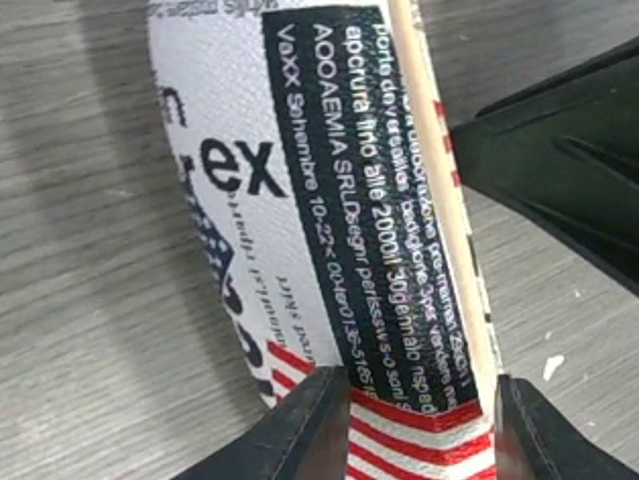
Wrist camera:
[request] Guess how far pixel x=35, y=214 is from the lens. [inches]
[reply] The depth of pixel x=35, y=214 is 7.1 in.
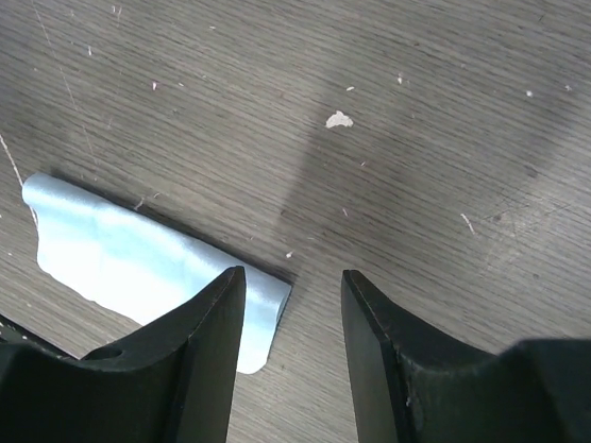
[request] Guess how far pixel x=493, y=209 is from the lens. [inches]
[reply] The depth of pixel x=493, y=209 is 6.2 in.
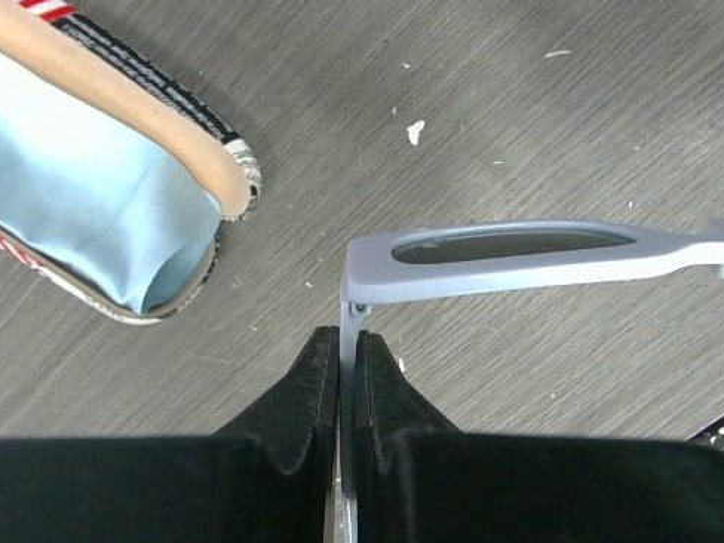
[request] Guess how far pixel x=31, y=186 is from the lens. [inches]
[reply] The depth of pixel x=31, y=186 is 9.3 in.
